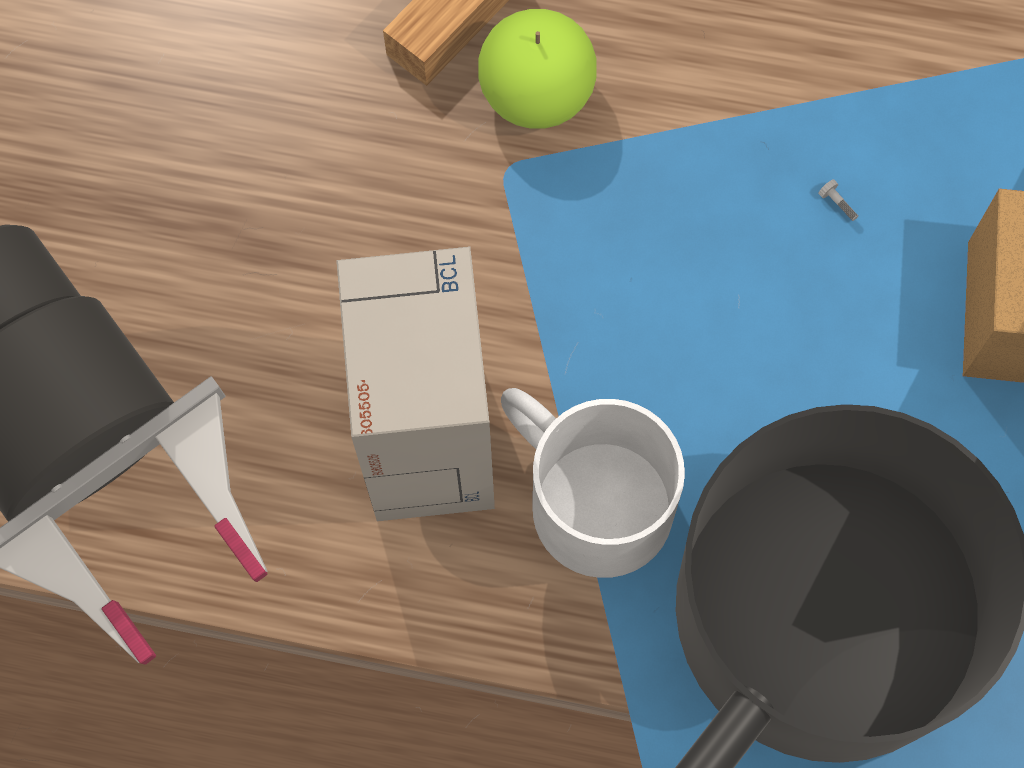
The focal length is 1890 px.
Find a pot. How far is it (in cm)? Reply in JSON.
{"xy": [846, 587], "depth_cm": 102.1}
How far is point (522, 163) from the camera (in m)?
1.106
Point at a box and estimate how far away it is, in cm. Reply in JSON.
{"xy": [416, 382], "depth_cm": 89.4}
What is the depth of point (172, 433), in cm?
78.6
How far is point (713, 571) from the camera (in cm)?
102.5
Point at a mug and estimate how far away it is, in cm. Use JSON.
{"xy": [600, 481], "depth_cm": 104.1}
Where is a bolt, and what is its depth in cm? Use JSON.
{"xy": [837, 198], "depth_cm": 108.9}
